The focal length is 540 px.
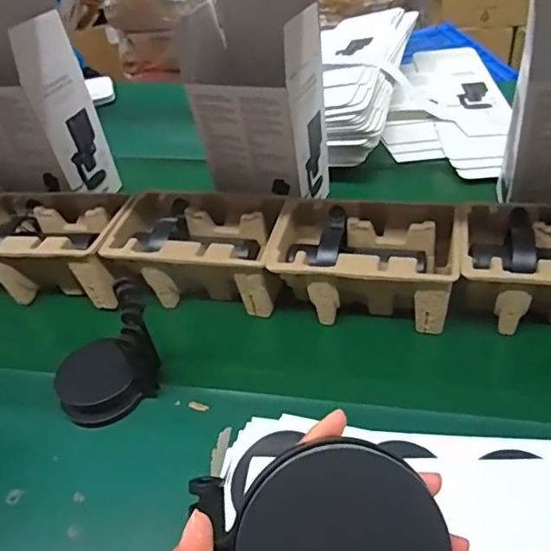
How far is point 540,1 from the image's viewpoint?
646 millimetres

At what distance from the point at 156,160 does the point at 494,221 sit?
2.506ft

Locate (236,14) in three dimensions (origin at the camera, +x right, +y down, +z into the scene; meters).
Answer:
(-0.052, -0.365, 0.780)

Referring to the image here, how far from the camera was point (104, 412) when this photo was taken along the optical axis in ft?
2.055

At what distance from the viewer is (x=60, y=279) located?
2.543 ft

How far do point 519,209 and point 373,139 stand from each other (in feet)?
1.060

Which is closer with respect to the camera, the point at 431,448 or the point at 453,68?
the point at 431,448

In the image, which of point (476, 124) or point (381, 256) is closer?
point (381, 256)

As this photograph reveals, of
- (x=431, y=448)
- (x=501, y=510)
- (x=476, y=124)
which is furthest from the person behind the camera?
(x=476, y=124)

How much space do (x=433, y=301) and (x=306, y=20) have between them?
1.318 ft

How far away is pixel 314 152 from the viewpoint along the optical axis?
2.720 ft

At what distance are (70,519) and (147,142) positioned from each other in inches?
34.41

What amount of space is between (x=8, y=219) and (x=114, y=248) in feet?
0.729

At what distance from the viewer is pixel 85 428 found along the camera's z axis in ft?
2.053

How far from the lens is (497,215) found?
25.88 inches

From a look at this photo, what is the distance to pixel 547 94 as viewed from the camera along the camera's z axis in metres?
0.647

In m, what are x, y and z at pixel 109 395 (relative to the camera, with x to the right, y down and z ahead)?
(-0.188, 0.138, 0.628)

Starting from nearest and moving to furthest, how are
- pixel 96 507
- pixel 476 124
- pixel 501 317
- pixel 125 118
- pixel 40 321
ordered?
pixel 96 507 < pixel 501 317 < pixel 40 321 < pixel 476 124 < pixel 125 118

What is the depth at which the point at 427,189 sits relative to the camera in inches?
36.19

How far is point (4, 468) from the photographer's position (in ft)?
2.028

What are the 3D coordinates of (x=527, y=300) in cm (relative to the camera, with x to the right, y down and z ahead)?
(28.9, 2.8, 59.6)

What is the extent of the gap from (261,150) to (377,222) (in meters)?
0.206
